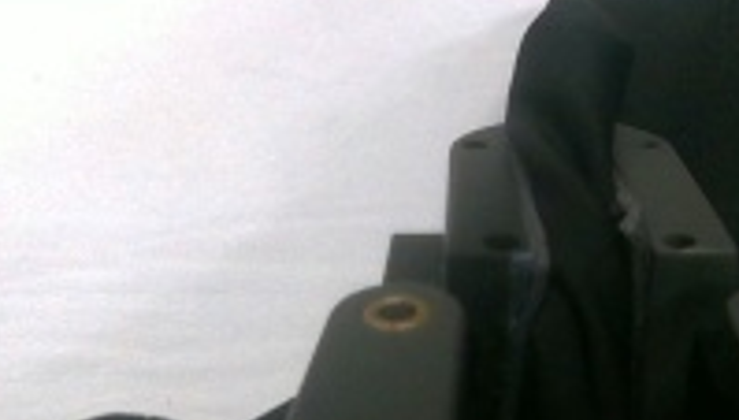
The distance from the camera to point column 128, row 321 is 4.2 in.
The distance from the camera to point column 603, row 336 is 3.0 in.
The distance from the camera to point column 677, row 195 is 3.4 in.
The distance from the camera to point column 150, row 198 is 4.6 in.
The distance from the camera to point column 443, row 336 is 2.6 in.
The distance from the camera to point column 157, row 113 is 4.8 in.
